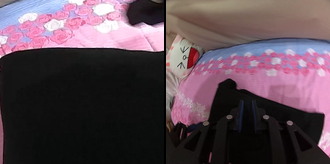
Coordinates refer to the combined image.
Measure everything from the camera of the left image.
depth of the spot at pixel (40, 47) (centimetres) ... 29
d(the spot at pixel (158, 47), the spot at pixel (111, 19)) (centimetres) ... 9
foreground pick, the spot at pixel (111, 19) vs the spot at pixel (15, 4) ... spot at pixel (111, 19)
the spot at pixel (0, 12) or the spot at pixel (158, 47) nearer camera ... spot at pixel (158, 47)
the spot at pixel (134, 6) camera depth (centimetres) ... 10
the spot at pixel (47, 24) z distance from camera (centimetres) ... 33
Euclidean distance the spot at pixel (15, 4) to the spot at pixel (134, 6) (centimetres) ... 38
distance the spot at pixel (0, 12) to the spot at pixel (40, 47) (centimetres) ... 20
